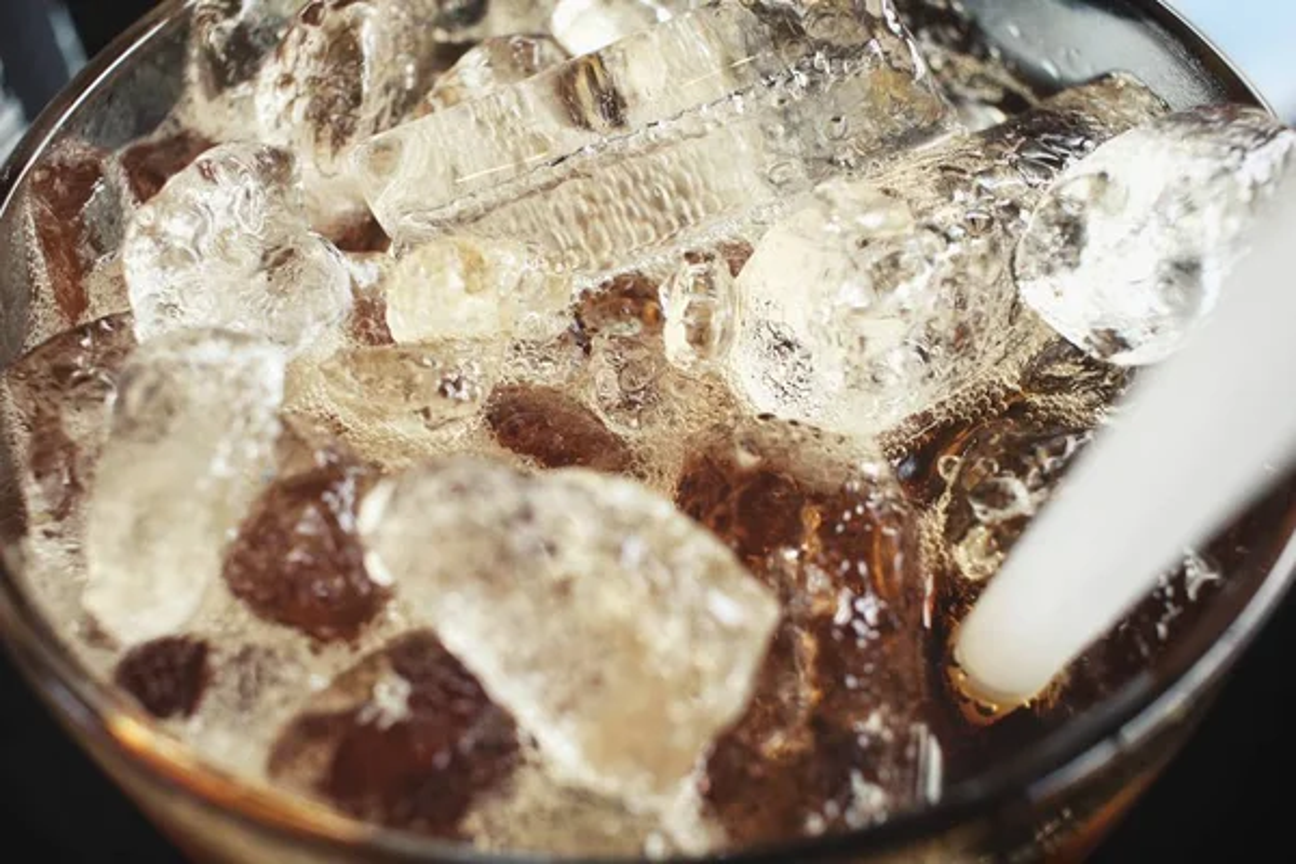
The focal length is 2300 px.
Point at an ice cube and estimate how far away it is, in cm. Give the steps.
Location: (906, 273)
Edges: (750, 402), (1126, 78)
Span in pixels = sqrt((1126 - 750)^2 + (402 - 78)^2) = 496 px
True span ≈ 2.9 cm
Depth = focal length * true span / span in pixels = 2300 * 2.9 / 496 = 13.4 cm
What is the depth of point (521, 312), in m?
0.138
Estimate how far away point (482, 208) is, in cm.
14.1
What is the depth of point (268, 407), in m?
0.123
